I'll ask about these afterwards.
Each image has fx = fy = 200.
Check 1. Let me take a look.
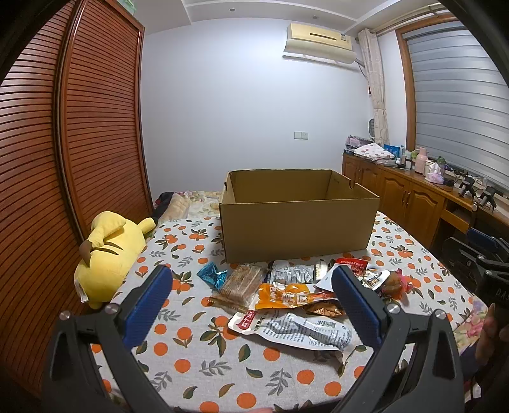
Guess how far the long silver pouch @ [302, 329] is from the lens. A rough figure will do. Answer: ~0.21 metres
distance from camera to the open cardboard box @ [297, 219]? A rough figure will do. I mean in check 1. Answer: ~0.33 metres
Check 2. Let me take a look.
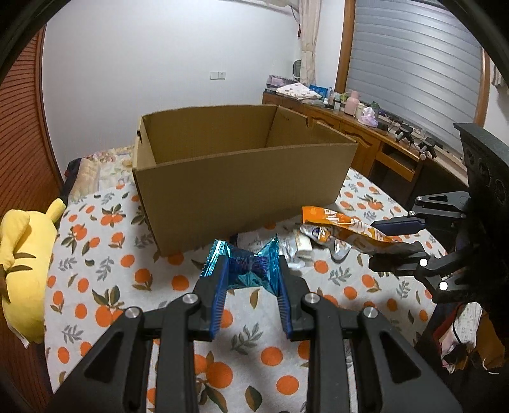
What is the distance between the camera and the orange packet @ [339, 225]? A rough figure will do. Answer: ~0.13 metres
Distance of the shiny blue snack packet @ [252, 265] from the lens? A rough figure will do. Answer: ~0.11 metres
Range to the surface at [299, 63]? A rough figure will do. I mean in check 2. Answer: ~1.84 metres
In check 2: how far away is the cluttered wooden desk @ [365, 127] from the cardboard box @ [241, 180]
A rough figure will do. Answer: ~1.45 metres
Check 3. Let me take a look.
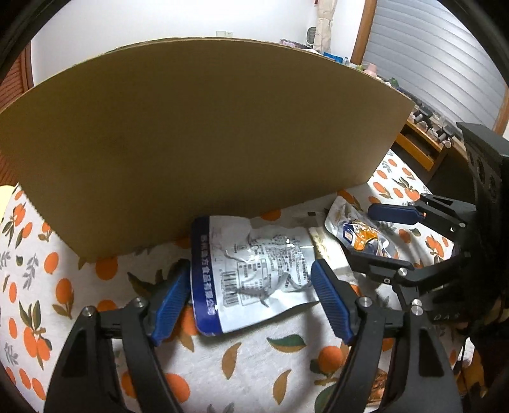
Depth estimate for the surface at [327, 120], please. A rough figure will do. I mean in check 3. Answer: ~0.10 metres
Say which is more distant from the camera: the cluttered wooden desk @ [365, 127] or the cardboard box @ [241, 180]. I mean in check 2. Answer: The cluttered wooden desk
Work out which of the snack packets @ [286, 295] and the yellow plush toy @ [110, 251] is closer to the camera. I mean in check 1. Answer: The snack packets
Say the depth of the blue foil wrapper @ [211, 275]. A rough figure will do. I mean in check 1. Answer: ~0.31 metres
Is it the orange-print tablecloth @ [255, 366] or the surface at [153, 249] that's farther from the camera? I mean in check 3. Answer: The surface at [153, 249]
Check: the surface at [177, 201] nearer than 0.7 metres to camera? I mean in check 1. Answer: No
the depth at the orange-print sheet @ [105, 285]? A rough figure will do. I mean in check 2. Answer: ~0.17 metres
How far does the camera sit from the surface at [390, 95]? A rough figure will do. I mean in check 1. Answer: ~1.54 metres
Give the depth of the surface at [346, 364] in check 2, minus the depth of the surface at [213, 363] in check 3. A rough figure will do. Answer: -0.04 metres
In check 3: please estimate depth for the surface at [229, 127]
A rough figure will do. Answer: ~0.08 metres
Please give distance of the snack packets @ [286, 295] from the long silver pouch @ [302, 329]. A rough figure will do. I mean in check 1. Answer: ~0.06 metres
